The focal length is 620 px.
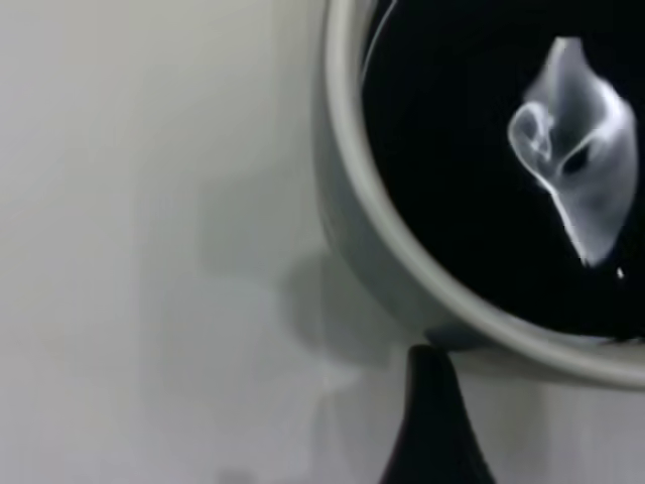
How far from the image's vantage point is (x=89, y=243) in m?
0.191

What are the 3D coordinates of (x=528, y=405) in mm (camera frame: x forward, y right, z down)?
(173, 55, 44)

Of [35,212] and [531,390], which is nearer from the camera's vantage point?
[531,390]

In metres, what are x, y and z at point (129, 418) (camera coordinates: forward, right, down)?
(0.186, -0.060, 0.051)

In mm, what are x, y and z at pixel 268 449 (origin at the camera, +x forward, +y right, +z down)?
(181, -18, 58)

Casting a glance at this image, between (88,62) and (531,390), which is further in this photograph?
(88,62)

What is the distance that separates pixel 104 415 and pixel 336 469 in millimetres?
71

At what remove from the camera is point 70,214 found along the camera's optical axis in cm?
19.2

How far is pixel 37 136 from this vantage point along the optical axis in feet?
0.641

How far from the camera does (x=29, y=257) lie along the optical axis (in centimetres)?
19.3

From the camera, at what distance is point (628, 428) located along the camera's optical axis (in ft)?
0.556

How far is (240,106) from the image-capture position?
188 millimetres

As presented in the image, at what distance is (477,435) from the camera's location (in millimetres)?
175

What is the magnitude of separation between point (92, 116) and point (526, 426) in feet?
0.519

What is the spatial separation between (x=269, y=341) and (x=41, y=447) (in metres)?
0.077

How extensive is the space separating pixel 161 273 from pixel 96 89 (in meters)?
0.062

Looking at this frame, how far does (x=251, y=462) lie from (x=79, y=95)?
0.124m

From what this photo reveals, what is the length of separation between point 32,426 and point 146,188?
0.080 m

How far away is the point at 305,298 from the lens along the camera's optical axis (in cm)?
18.2

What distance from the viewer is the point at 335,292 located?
0.594 ft
